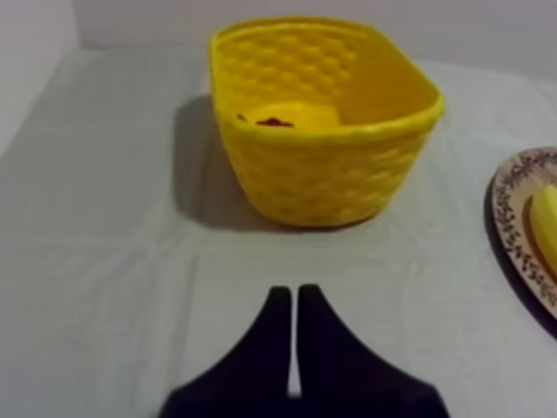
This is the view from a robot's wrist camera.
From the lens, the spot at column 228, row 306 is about 12.7 inches away.
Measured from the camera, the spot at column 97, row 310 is 12.3 inches away.
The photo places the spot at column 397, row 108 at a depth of 16.1 inches.
